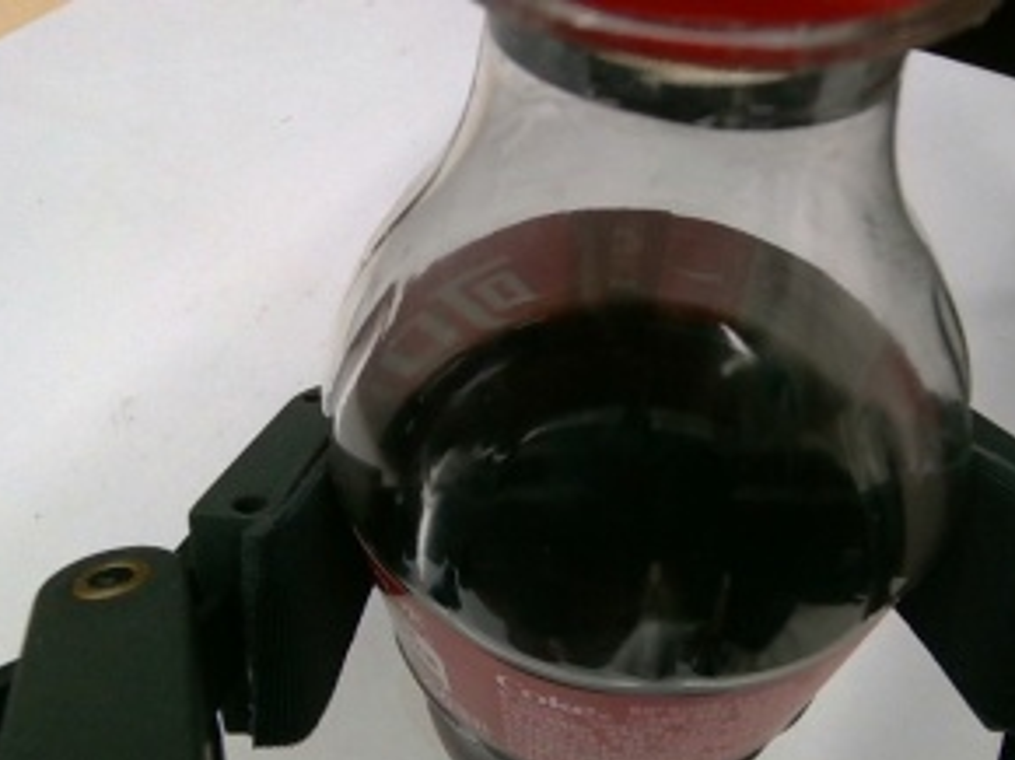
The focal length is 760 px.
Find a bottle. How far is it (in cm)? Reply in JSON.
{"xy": [649, 390], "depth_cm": 6.5}
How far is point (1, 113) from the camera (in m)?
0.336
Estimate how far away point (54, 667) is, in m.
0.060
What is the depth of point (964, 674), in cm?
8.8
